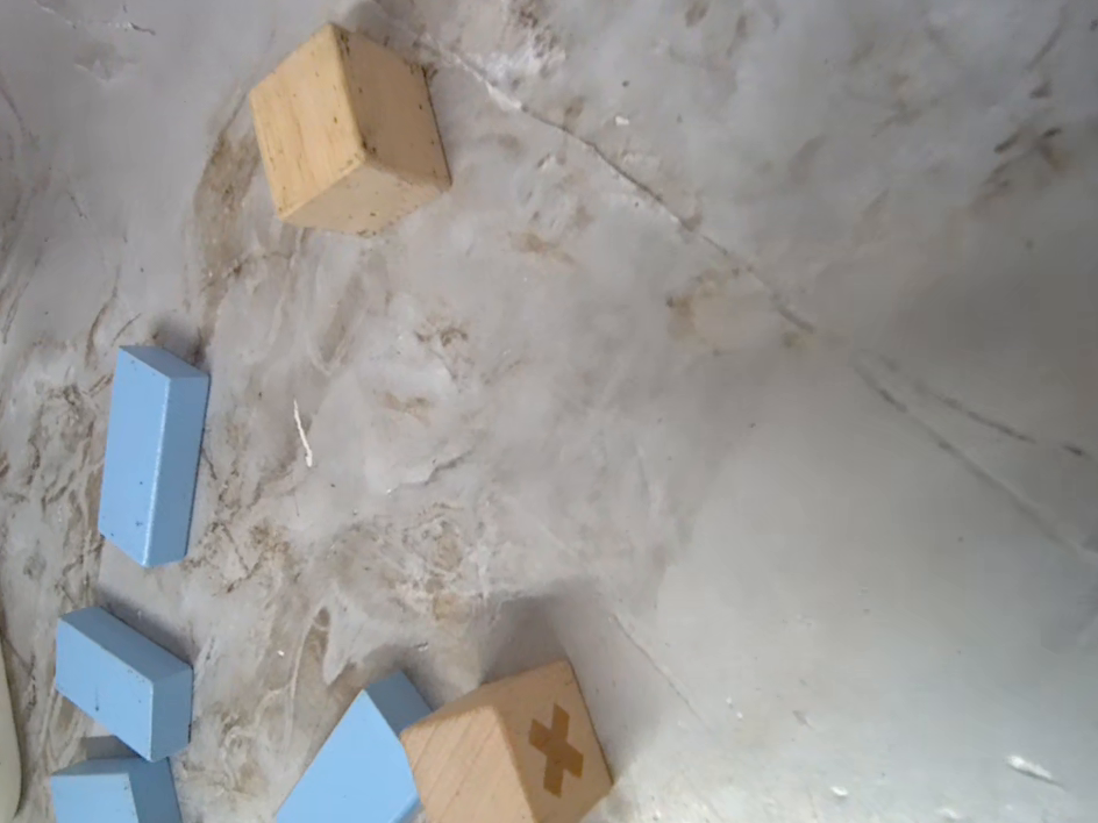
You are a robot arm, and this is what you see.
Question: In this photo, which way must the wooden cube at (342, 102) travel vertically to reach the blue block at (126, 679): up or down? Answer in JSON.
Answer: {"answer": "down"}

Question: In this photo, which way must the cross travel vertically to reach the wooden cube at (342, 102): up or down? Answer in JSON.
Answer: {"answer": "up"}

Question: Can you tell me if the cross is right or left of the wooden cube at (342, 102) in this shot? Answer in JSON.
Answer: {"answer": "right"}

